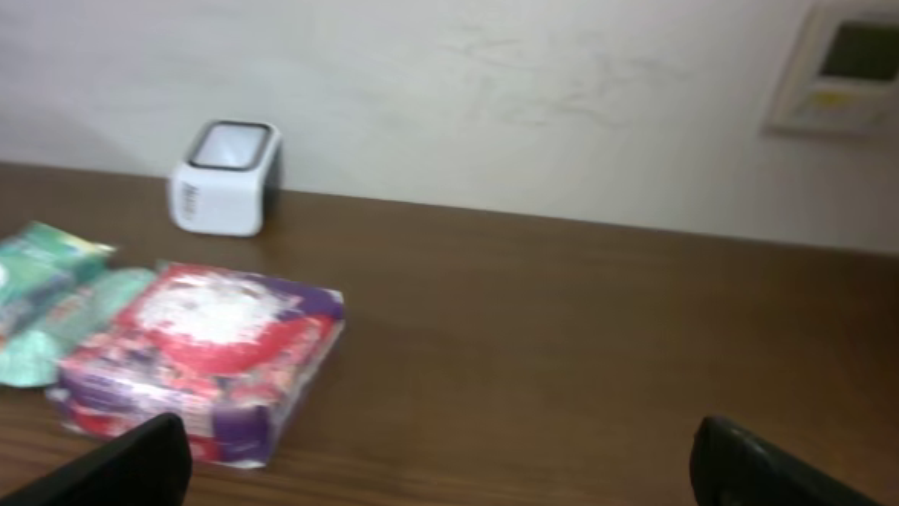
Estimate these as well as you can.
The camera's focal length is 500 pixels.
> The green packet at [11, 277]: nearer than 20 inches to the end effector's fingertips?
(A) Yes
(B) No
(A) Yes
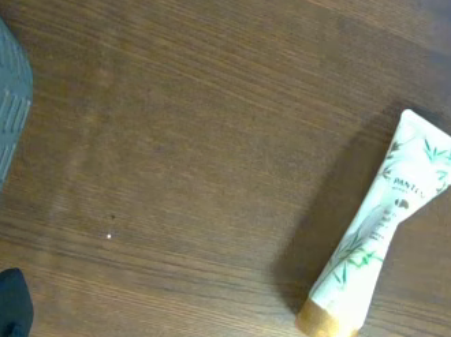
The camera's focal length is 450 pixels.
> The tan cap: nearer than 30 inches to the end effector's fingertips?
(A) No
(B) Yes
(B) Yes
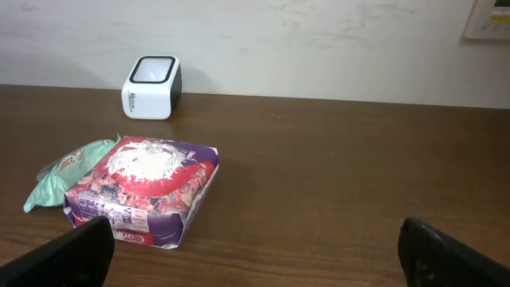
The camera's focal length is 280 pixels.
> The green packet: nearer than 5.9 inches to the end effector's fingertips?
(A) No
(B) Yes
(A) No
